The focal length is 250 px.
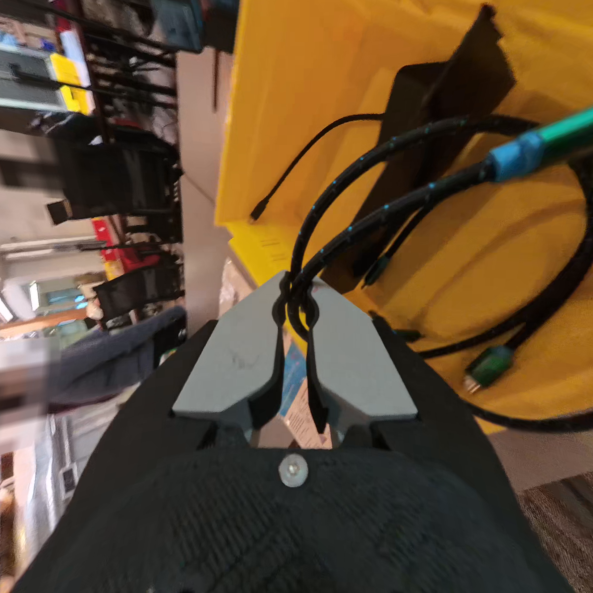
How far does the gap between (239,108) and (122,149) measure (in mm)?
1965

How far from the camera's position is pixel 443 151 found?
0.158 m

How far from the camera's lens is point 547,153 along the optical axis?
0.238 feet

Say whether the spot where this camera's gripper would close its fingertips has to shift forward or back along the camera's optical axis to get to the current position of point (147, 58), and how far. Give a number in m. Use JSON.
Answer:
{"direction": "forward", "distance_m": 1.623}

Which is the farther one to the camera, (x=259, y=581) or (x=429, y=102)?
(x=429, y=102)

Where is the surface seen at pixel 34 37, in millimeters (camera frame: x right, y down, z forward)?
(-2390, -2362, 2266)

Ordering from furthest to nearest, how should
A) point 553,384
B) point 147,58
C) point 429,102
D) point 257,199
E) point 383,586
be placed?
point 147,58 > point 257,199 > point 553,384 > point 429,102 > point 383,586

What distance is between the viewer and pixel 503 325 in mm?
173

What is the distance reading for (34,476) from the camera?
465.1cm

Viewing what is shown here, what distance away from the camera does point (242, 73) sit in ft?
0.607

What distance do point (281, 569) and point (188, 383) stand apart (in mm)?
47

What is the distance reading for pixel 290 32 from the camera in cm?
18.0

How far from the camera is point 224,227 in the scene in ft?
1.628

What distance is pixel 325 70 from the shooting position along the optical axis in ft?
0.691

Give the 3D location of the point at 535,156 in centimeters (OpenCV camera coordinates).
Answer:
(7.0, -4.1, 7.3)

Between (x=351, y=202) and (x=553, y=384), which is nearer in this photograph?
(x=553, y=384)

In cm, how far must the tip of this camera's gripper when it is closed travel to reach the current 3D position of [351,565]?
12.7

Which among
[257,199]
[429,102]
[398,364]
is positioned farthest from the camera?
[257,199]

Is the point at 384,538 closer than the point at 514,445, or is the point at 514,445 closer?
the point at 384,538

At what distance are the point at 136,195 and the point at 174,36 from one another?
6.185 feet

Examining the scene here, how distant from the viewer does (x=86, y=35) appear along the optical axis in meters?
1.370

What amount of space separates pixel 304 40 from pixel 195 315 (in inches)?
30.10

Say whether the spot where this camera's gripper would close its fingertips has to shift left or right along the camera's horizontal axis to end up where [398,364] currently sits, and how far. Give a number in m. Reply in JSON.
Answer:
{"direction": "right", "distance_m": 0.032}

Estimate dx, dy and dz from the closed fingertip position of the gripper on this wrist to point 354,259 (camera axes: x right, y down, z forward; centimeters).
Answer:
(5.1, -1.7, 6.4)

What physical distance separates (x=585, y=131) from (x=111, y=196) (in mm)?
2206

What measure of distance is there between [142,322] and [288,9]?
3.867 ft

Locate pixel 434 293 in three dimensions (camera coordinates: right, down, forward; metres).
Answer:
(0.117, -0.002, 0.212)
